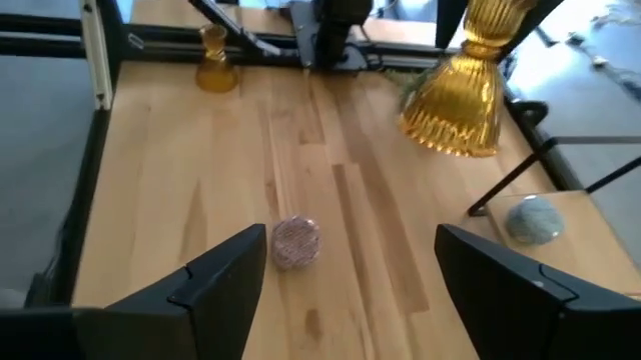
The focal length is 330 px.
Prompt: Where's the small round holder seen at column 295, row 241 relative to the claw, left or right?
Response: left

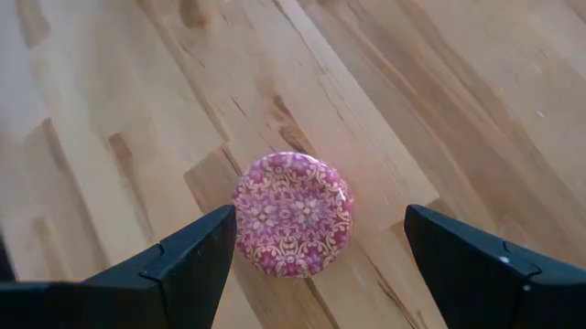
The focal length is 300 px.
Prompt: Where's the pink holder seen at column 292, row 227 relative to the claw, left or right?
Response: left

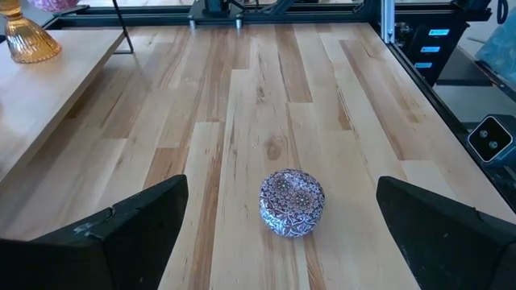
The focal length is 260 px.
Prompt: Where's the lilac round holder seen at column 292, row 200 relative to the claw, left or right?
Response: right

